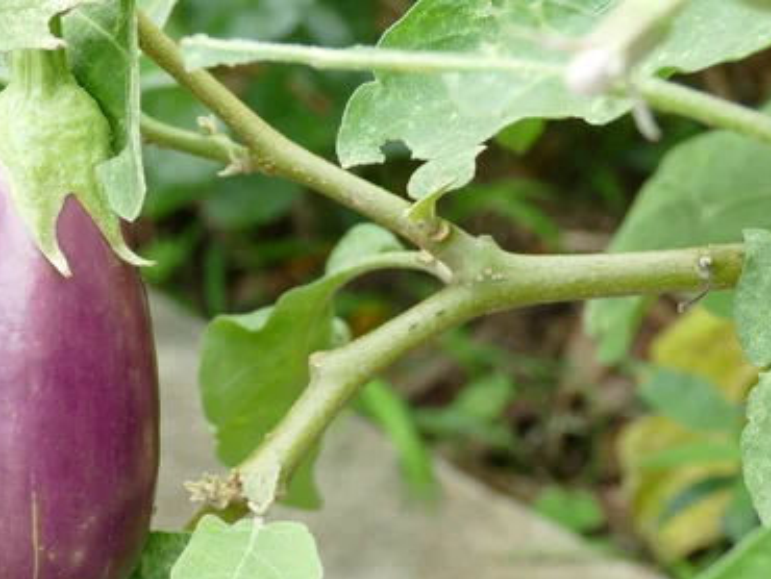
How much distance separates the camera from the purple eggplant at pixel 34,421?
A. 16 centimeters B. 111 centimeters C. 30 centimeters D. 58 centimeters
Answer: D
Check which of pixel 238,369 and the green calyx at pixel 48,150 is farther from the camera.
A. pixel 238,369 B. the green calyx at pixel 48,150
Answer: A
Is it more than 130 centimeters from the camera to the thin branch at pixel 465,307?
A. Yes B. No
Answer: B
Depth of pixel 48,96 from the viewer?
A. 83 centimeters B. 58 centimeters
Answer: B
